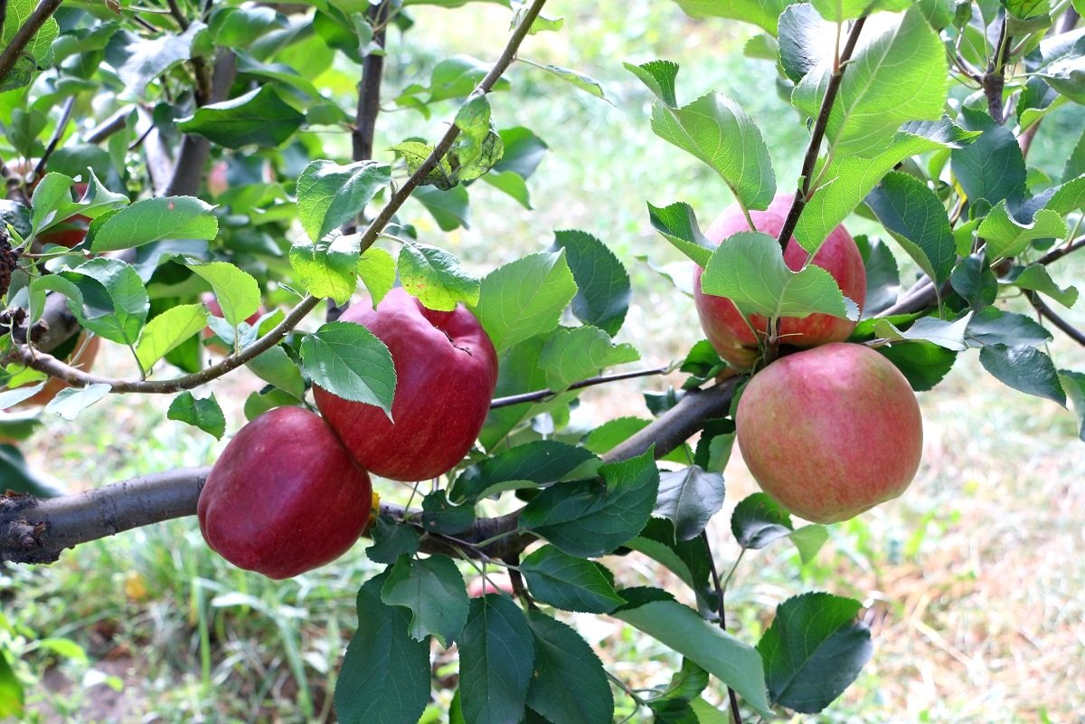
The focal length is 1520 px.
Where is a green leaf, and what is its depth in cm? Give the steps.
Pixel: (703, 647)
Edge pixels: (623, 609), (767, 700)
Apparent size = sqrt((767 - 623)**2 + (700 - 609)**2) = 170 px
Real size ~ 7.1 cm
Depth = focal length * real size / apparent size = 1520 * 7.1 / 170 = 63.5 cm
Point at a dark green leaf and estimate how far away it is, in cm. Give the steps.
Pixel: (814, 651)
Edge pixels: (785, 706), (841, 598)
Apparent size = sqrt((841 - 785)**2 + (706 - 598)**2) = 122 px
Real size ~ 5.7 cm
Depth = focal length * real size / apparent size = 1520 * 5.7 / 122 = 71.0 cm
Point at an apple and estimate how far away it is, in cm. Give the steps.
Pixel: (422, 390)
Edge pixels: (387, 477), (459, 305)
Apparent size = sqrt((459 - 387)**2 + (477 - 305)**2) = 186 px
Real size ~ 7.6 cm
Depth = focal length * real size / apparent size = 1520 * 7.6 / 186 = 62.1 cm
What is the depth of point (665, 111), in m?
0.552
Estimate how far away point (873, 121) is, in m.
0.537
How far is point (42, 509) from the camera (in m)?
0.640
